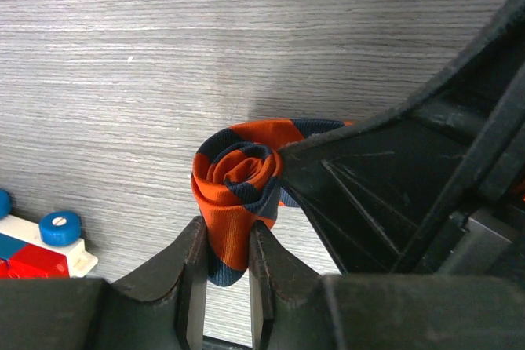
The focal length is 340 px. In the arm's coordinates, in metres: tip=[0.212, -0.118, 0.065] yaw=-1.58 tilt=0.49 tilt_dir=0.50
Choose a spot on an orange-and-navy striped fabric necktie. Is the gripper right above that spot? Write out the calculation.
Orange-and-navy striped fabric necktie: at (238, 191)
Going straight down, the gripper lands at: (226, 227)
Offset right in the image ≈ 0.009 m
Offset up in the image ≈ 0.027 m
Image right, in the arm's axes = (cos(yaw), sin(yaw)) = (cos(-1.58), sin(-1.58)) = (-0.009, -1.000)
Image up, in the arm's axes = (-sin(yaw), cos(yaw)) = (1.000, -0.009)
Move = offset right × image right + offset up × image up = 0.009 × (-0.009, -1.000) + 0.027 × (1.000, -0.009) = (0.027, -0.009) m
Target = tip + move = (0.212, -0.118) + (0.027, -0.009) = (0.239, -0.127) m
Distance to move = √(0.027² + (-0.009)²) = 0.028 m
Lined up (within 0.02 m)? 0.028 ≥ 0.02, so no
